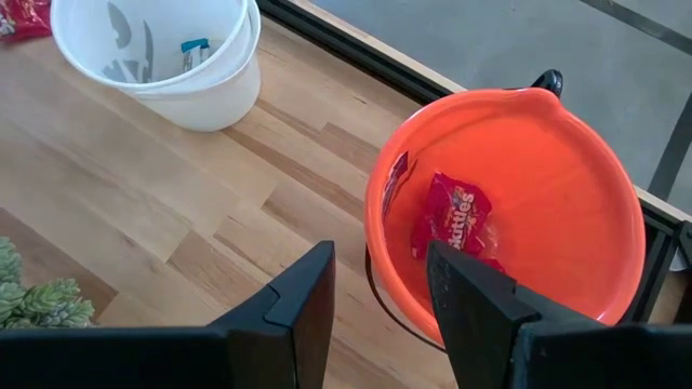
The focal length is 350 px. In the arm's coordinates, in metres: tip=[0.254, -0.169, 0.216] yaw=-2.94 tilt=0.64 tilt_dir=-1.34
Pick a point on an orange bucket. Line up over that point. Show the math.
Orange bucket: at (508, 205)
Going straight down, the gripper lands at: (374, 273)
Offset right in the image ≈ 0.125 m
Offset up in the image ≈ 0.065 m
Image right, in the arm's axes = (cos(yaw), sin(yaw)) = (cos(-2.94), sin(-2.94)) = (-0.980, -0.200)
Image up, in the arm's axes = (-sin(yaw), cos(yaw)) = (0.200, -0.980)
Move = offset right × image right + offset up × image up = 0.125 × (-0.980, -0.200) + 0.065 × (0.200, -0.980) = (-0.110, -0.089) m
Goal = tip + move = (0.254, -0.169) + (-0.110, -0.089) = (0.144, -0.258) m
Length of the move = √((-0.110)² + (-0.089)²) = 0.141 m
Lined up already (within 0.02 m)? 0.141 ≥ 0.02, so no
